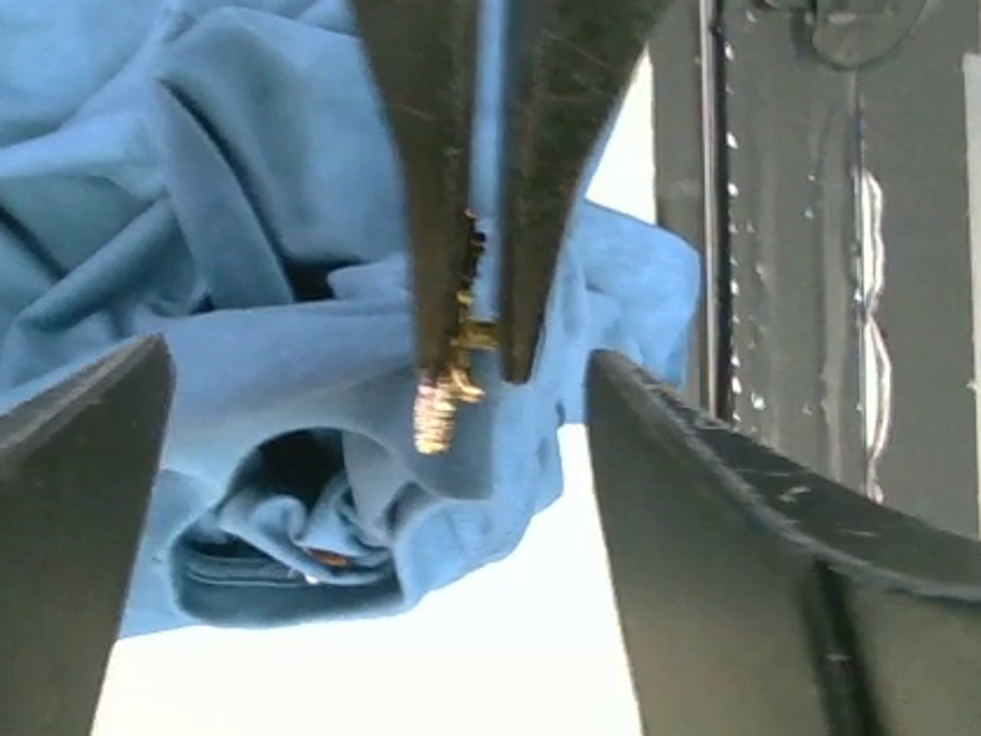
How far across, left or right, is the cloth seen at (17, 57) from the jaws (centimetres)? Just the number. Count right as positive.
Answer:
-14.0
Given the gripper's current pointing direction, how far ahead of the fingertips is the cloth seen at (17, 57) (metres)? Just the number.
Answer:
0.184
